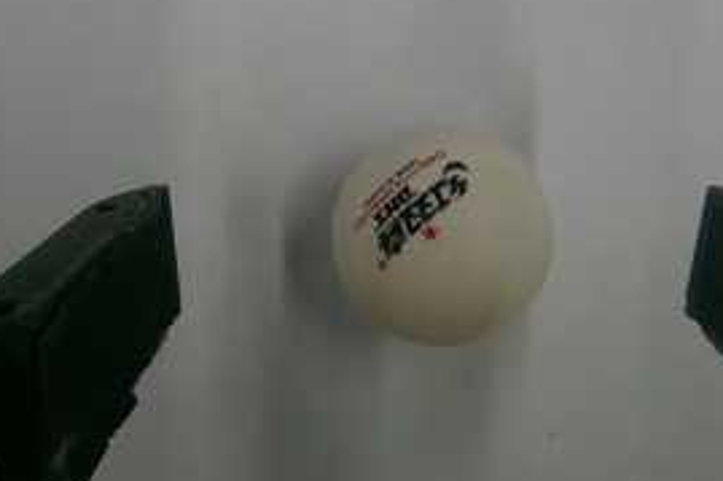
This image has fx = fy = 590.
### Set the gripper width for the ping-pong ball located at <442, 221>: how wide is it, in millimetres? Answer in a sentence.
The true width of the ping-pong ball located at <442, 221> is 38 millimetres.

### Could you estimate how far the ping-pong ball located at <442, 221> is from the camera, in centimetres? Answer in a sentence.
The ping-pong ball located at <442, 221> has a depth from the camera of 9 centimetres.

